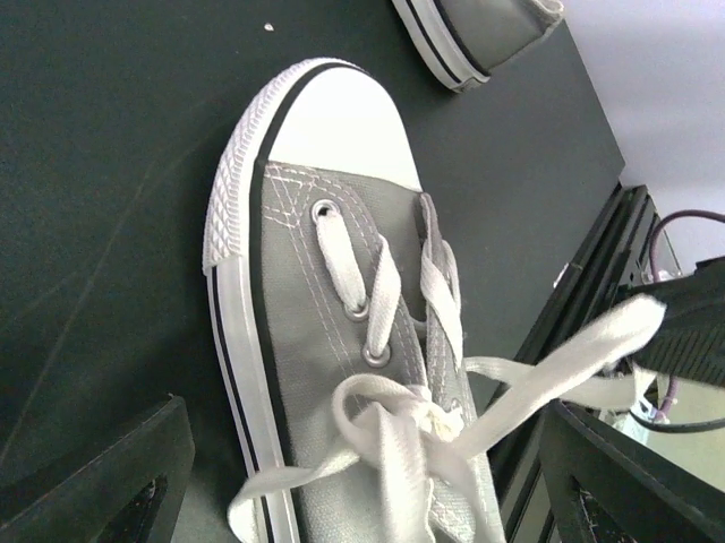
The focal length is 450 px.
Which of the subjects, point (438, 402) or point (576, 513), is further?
point (438, 402)

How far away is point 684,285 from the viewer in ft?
0.354

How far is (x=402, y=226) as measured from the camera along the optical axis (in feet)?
0.520

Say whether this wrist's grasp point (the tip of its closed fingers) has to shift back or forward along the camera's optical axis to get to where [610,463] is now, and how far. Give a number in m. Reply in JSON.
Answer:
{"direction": "back", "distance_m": 0.027}

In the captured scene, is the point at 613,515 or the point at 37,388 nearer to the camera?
the point at 613,515

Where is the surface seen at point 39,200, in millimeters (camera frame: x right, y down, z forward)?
(-92, -21, 125)

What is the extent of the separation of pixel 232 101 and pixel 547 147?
31.9 cm

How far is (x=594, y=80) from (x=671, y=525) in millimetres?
649

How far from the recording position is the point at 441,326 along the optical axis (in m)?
0.143

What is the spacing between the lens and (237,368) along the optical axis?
0.138 metres

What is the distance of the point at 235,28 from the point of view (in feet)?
0.619

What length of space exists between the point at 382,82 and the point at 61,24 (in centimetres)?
15.8

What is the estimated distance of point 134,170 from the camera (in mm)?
145

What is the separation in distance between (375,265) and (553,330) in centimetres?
22.9

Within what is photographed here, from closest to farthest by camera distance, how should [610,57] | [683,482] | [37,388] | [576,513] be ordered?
1. [683,482]
2. [576,513]
3. [37,388]
4. [610,57]

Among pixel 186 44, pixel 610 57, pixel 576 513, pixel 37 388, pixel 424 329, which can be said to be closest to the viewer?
pixel 576 513

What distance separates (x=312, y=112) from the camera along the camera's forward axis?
0.508 feet

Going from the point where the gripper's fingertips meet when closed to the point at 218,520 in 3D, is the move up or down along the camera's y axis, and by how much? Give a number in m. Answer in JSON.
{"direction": "down", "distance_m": 0.044}

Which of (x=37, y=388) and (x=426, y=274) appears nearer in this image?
(x=37, y=388)

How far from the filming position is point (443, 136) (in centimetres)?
28.3

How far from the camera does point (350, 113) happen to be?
0.536 feet

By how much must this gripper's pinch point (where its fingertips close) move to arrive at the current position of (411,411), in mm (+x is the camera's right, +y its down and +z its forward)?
(12, 4, 24)

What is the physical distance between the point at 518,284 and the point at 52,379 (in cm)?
26.8

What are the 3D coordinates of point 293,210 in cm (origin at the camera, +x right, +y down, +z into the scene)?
(-2.3, -2.1, 14.4)

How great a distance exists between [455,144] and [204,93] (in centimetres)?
17.3

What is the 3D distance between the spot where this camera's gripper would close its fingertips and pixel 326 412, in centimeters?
4.4

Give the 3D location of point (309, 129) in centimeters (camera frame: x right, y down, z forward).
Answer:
(-1.8, -5.0, 15.2)
